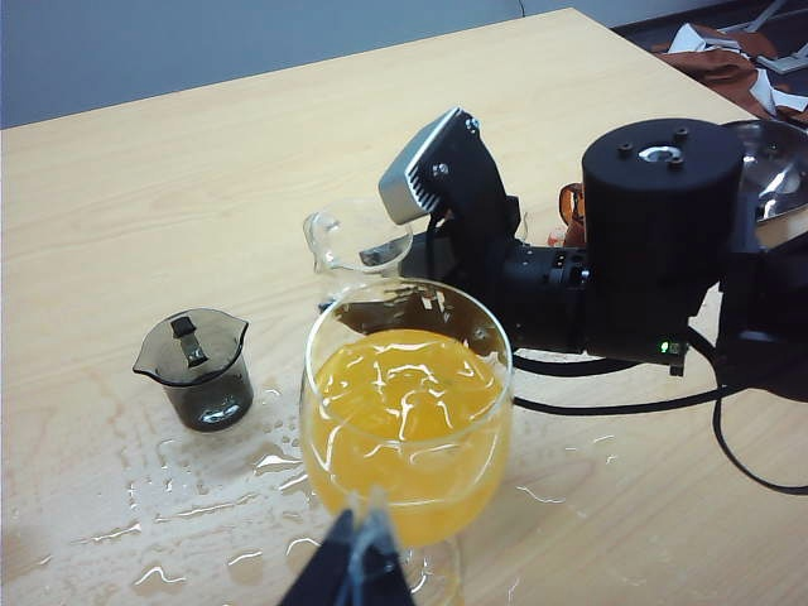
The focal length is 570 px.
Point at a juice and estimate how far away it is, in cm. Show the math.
Position in the image: (408, 419)
Edges: (318, 389), (501, 476)
Size in the image = sqrt((501 - 318)^2 + (476 - 389)^2) = 203 px
Real size: about 7.0 cm
Distance from the camera = focal length * real size / size in the image = 570 * 7.0 / 203 = 19.7 cm
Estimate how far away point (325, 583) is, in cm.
8.0
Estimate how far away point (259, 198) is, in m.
0.538
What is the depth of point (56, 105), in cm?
146.0
